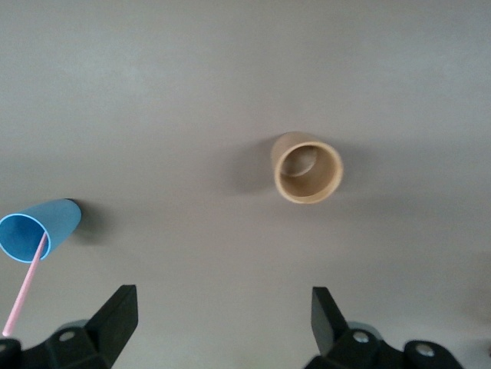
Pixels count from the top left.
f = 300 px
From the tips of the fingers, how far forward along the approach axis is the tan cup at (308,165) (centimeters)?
Approximately 33.2 centimeters.
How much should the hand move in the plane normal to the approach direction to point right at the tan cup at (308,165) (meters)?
The gripper should go 0.113 meters right and 0.054 meters up.
